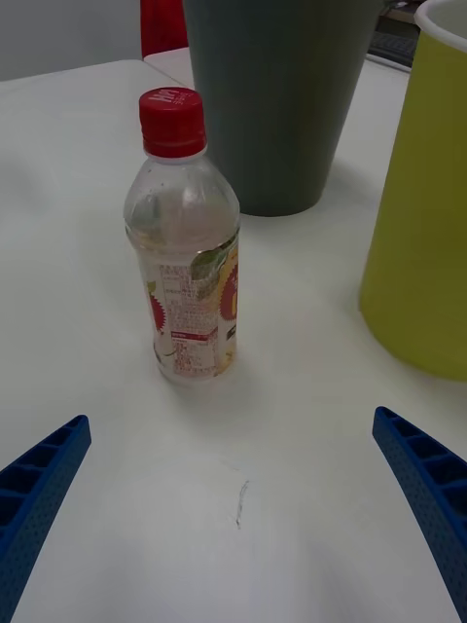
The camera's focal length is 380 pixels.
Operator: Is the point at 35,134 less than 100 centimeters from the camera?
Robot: yes
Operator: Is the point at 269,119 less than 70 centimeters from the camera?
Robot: yes
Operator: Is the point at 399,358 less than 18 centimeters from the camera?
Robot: no
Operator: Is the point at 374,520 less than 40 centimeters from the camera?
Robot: yes
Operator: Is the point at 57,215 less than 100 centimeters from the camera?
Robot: yes
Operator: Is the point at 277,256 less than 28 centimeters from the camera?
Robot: no
